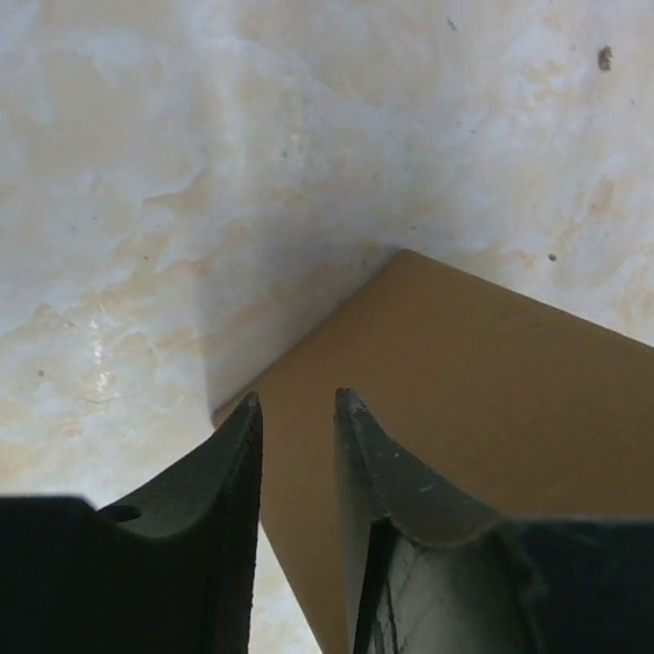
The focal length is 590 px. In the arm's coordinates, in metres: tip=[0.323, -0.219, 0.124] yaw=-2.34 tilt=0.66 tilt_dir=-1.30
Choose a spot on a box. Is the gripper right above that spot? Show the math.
Box: at (557, 416)
Spot straight below the gripper: (206, 299)
Gap right in the image ≈ 0.066 m
Gap up in the image ≈ -0.007 m
Image right, in the arm's axes = (cos(yaw), sin(yaw)) = (cos(-2.34), sin(-2.34)) = (-0.696, -0.718)
Image up, in the arm's axes = (-sin(yaw), cos(yaw)) = (0.718, -0.696)
Move = gap right × image right + gap up × image up = 0.066 × (-0.696, -0.718) + (-0.007) × (0.718, -0.696) = (-0.051, -0.043) m
Target = tip + move = (0.323, -0.219) + (-0.051, -0.043) = (0.272, -0.262) m
Distance to move = √((-0.051)² + (-0.043)²) = 0.067 m
Lined up (within 0.02 m)? 0.067 ≥ 0.02, so no
